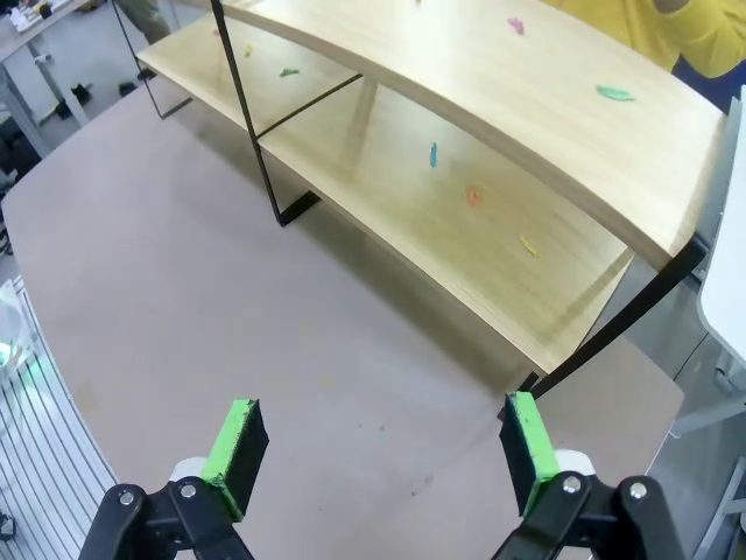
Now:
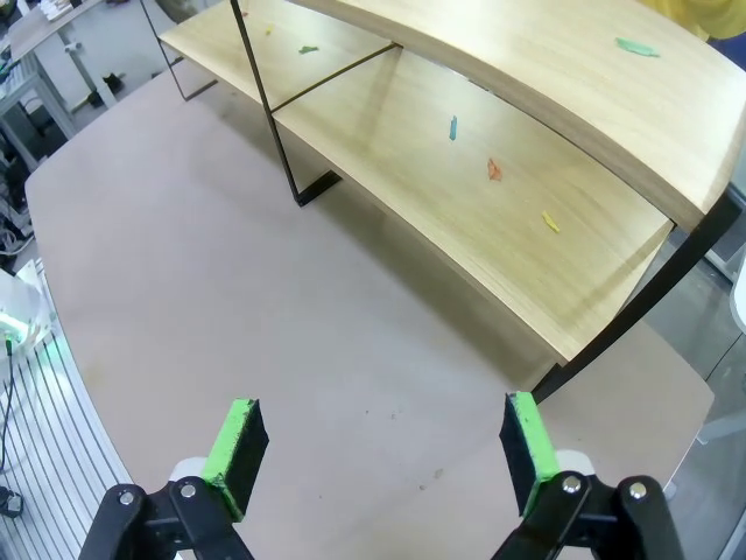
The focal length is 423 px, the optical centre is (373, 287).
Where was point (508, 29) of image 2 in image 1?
[498, 79]
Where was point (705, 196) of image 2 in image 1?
[673, 240]
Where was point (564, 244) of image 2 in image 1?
[540, 265]
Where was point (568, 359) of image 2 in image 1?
[547, 372]
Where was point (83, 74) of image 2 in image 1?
[51, 85]
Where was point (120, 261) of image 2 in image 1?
[104, 283]
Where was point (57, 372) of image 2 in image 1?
[42, 393]
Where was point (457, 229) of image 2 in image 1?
[441, 254]
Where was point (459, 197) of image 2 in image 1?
[442, 223]
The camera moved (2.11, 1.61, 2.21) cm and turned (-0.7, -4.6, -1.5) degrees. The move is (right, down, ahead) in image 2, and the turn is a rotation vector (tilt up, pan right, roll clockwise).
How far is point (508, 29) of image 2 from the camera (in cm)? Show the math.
In image 1: (498, 79)
Lens distortion: too large to triangulate
Depth by eye ~ 19.1 cm
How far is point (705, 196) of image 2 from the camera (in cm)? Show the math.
In image 1: (673, 240)
Lens distortion: too large to triangulate
Depth by eye ~ 13.3 cm
